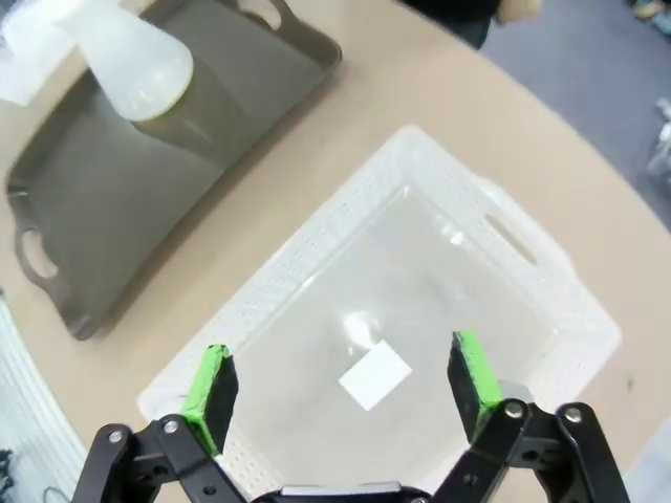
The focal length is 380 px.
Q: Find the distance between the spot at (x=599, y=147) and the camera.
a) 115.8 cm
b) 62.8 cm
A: a) 115.8 cm
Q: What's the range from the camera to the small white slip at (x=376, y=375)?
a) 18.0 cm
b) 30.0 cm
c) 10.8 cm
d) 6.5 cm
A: b) 30.0 cm
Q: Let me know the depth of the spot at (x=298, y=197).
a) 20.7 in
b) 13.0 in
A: b) 13.0 in
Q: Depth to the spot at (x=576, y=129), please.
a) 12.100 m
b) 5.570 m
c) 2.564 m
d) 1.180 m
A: d) 1.180 m
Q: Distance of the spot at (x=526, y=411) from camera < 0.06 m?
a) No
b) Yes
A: a) No
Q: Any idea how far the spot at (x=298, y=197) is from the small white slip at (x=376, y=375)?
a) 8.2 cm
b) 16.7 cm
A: b) 16.7 cm
